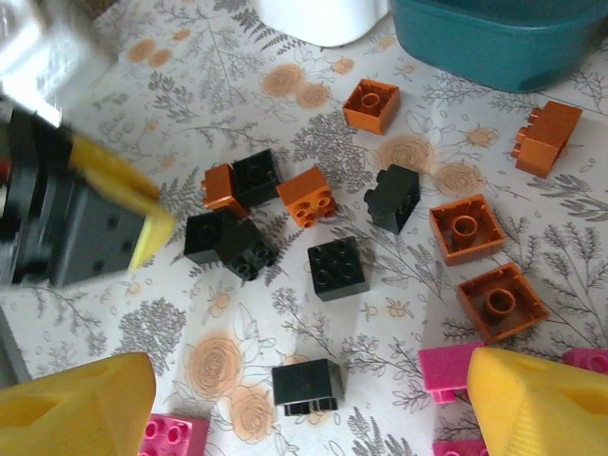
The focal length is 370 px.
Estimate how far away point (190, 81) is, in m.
0.386
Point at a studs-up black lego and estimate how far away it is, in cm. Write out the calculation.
Pixel: (393, 199)
Edge pixels: (376, 223), (408, 170)
Apparent size = sqrt((408 - 376)**2 + (223 - 170)**2) = 62 px
Physical size ~ 3.9 cm
Depth = focal length * physical size / apparent size = 370 * 3.9 / 62 = 23.3 cm
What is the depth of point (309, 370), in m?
0.193
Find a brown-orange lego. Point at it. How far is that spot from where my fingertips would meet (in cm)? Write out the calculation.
Where the fingertips would meet: at (311, 369), depth ~ 9.3 cm
Brown-orange lego: at (541, 142), depth ~ 21.0 cm
Forward = object depth - fingertip depth = 21.0 - 9.3 = 11.7 cm
Right of the fingertips ~ 13.3 cm
Down from the fingertips ~ -8.5 cm
Distance = sqrt(forward**2 + right**2 + down**2) = sqrt(11.7**2 + 13.3**2 + (-8.5)**2) = 19.6 cm
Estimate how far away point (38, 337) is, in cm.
29.7
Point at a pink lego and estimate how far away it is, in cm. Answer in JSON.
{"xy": [444, 365], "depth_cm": 17.6}
